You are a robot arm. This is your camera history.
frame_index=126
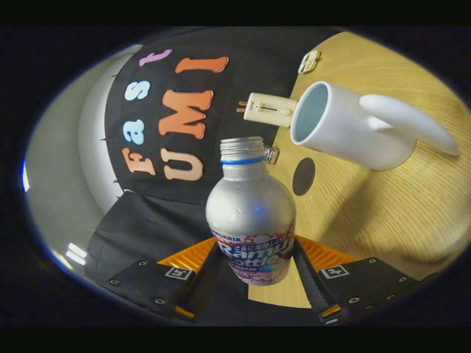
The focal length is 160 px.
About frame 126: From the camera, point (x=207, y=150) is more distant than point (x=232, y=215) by 90.1 centimeters.
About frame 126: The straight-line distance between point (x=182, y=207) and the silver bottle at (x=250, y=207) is 137.2 centimeters.
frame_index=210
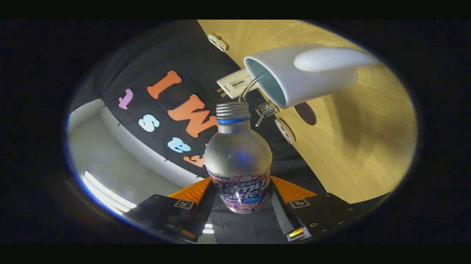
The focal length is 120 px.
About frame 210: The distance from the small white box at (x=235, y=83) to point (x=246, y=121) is 41.2 centimeters.
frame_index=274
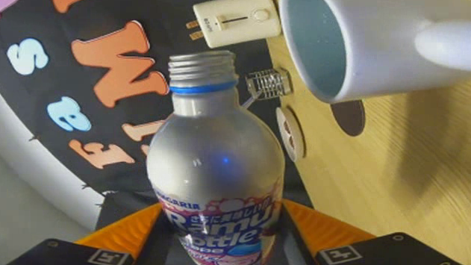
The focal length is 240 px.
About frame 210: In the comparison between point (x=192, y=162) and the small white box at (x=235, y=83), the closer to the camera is the small white box at (x=235, y=83).
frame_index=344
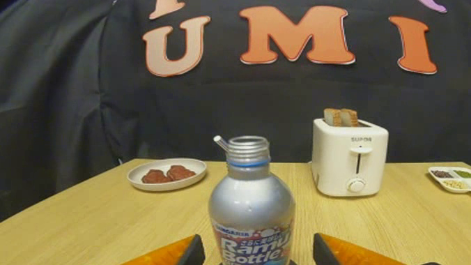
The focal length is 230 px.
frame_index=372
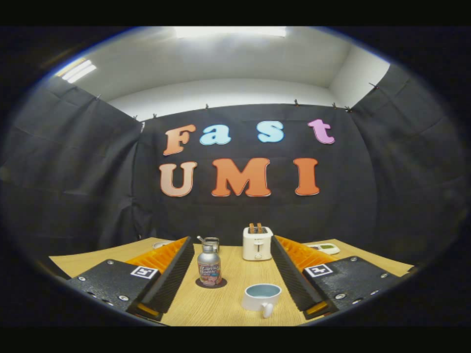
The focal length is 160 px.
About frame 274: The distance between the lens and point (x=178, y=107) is 10.2 centimeters.
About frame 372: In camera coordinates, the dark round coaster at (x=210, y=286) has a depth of 41.8 centimeters.
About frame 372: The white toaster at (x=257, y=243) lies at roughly 59.0 centimeters from the camera.
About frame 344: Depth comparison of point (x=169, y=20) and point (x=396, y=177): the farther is point (x=169, y=20).
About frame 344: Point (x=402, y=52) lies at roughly 58.2 centimeters from the camera.
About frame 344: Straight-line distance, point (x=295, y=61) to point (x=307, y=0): 28.9 centimeters.
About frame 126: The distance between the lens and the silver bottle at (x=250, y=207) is 9.4 centimeters.
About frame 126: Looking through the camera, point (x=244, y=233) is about 9.3 centimeters away.
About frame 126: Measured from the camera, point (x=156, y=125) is 90.3 centimeters away.
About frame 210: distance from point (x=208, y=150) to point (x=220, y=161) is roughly 1.8 centimeters
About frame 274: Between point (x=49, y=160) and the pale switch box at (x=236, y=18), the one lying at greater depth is point (x=49, y=160).
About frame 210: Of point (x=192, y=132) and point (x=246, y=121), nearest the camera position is point (x=246, y=121).
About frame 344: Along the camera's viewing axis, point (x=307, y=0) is 66.9 centimeters out.
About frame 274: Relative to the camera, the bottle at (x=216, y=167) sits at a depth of 9.5 centimeters.
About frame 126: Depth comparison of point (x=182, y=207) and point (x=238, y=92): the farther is point (x=182, y=207).
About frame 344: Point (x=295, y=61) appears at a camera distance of 73.3 centimeters.
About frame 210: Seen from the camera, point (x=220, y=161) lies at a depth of 9.6 centimeters.
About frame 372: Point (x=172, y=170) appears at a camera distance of 118.4 centimeters.
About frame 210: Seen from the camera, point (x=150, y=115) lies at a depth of 79.8 centimeters.
